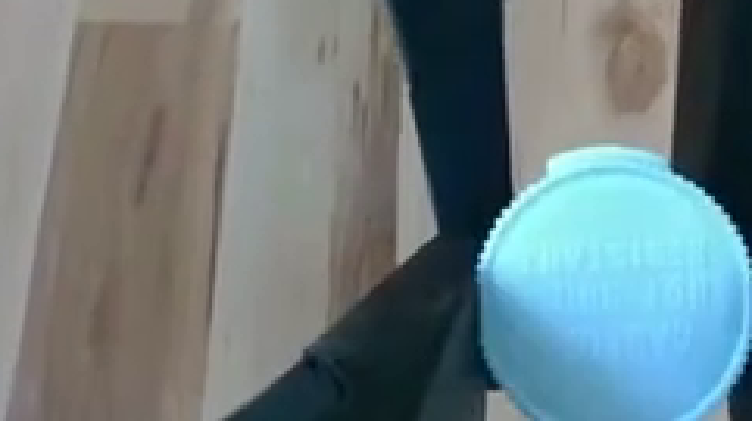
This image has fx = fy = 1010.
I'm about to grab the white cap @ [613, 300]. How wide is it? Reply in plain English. Just about 2.6 cm.
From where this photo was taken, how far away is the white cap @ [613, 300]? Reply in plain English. Estimated at 9.1 cm.
